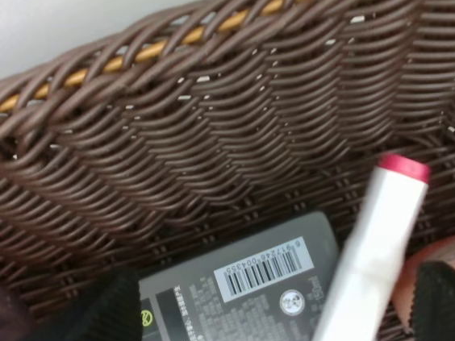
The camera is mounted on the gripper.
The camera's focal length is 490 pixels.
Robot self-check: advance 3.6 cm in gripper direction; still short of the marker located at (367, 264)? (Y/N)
N
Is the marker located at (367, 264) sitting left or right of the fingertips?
right
